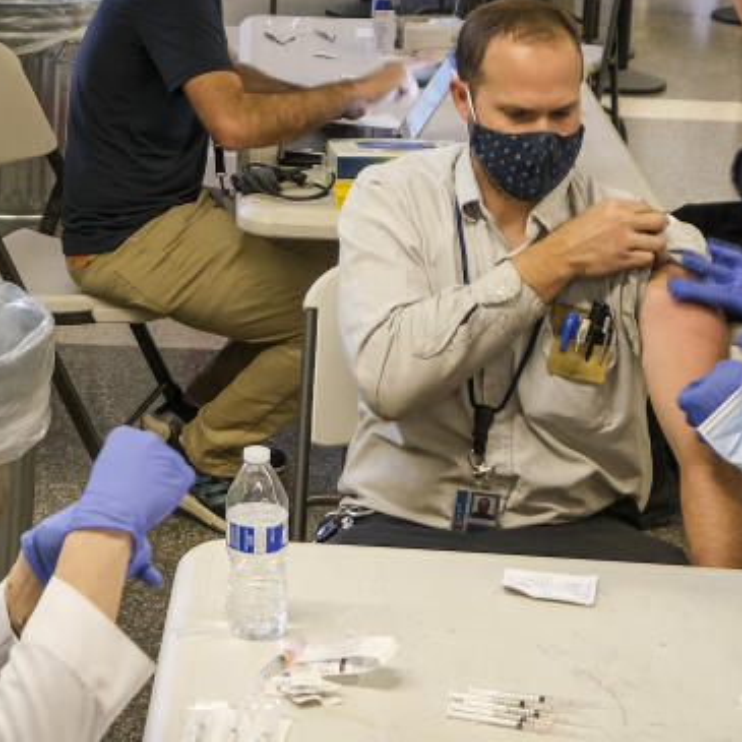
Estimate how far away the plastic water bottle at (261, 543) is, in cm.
241.6
